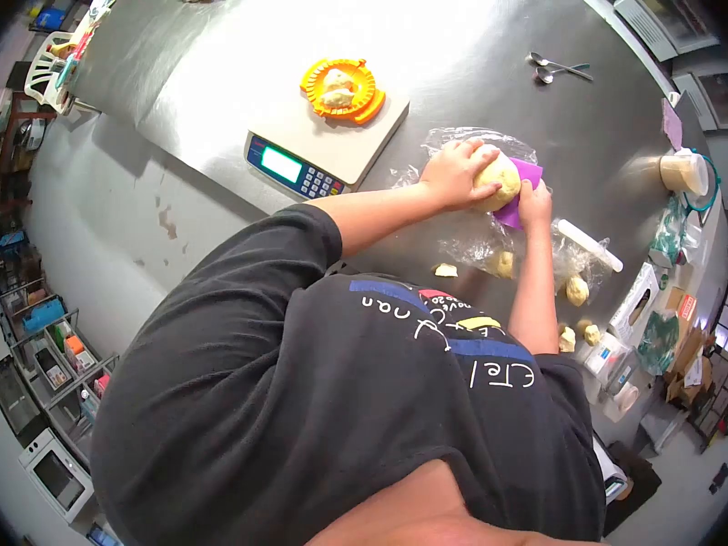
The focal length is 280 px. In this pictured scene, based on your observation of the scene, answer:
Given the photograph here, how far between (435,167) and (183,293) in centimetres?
36.2

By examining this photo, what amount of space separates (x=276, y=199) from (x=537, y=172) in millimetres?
457

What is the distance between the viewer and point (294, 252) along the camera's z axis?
25.1 cm

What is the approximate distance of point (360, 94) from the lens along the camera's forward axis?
35.1 centimetres

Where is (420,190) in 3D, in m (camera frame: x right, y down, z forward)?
(0.078, -0.115, 0.372)

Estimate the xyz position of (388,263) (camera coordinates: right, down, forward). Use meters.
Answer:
(0.041, -0.017, 0.470)

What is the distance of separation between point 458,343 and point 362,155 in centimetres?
29.7

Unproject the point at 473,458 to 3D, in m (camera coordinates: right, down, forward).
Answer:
(0.070, 0.118, 0.139)

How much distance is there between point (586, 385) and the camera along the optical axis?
631 millimetres

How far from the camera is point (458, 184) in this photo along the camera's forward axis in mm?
368

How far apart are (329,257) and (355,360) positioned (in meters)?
0.167

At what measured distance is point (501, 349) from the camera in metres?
0.207

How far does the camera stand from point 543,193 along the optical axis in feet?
1.203

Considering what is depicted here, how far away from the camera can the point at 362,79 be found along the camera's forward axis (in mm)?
346

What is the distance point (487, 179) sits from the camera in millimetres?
379

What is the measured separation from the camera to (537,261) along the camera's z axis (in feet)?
1.146
